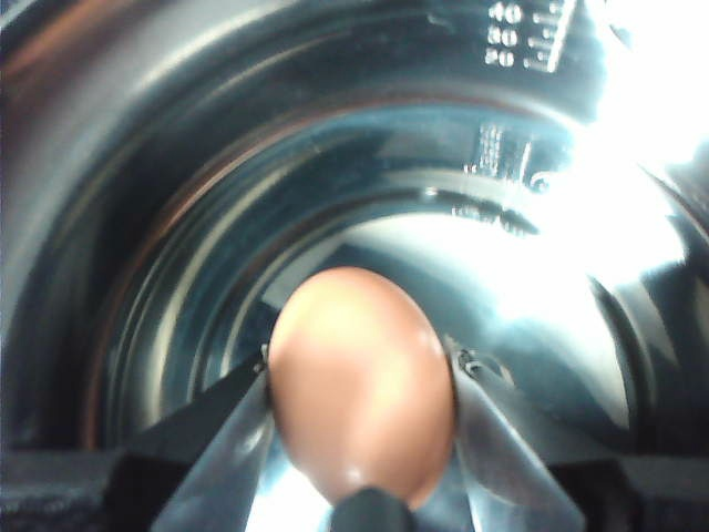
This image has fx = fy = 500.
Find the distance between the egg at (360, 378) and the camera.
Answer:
Around 11.9cm.
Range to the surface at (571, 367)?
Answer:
It's about 16.3cm away.
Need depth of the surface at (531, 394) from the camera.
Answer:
Its depth is about 11.3cm.
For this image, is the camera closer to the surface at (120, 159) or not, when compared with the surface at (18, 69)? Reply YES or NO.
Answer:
NO
